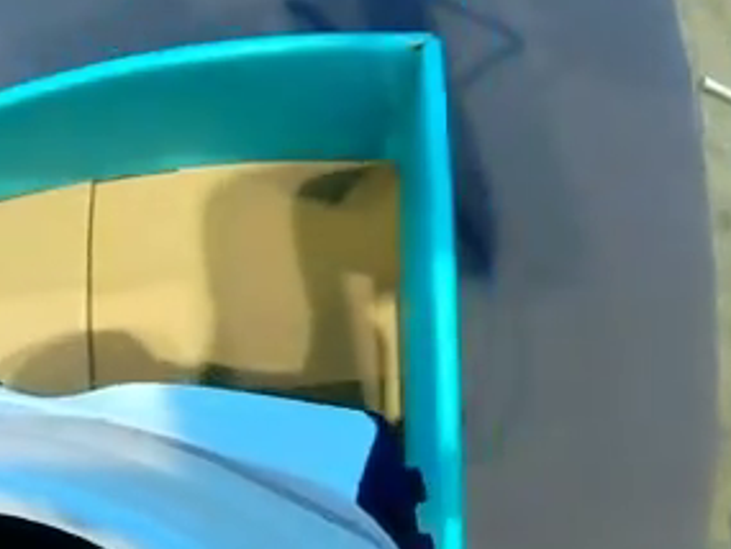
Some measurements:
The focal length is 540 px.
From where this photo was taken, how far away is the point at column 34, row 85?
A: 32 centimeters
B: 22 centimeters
B
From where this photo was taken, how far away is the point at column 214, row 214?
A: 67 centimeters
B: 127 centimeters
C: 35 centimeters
C
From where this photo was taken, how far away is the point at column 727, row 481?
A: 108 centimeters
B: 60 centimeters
A
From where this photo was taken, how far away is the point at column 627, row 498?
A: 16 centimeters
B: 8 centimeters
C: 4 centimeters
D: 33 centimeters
D
